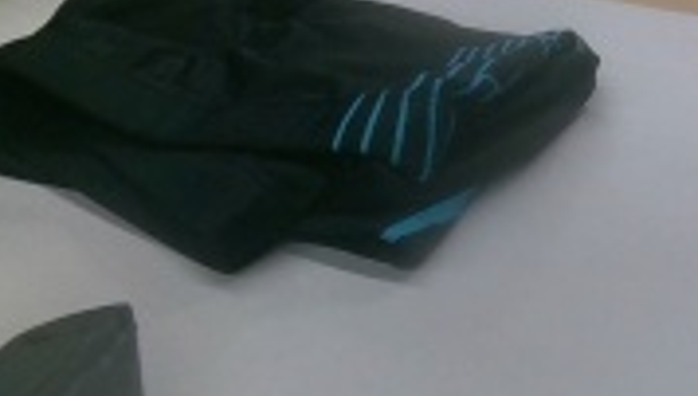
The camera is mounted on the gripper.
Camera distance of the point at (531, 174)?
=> That's 29.2 centimeters.
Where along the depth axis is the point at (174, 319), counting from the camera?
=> That's 24.0 centimeters.
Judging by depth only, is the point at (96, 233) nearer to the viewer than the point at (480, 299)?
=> No
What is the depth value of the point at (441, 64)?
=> The point at (441, 64) sits about 31.2 centimeters away.
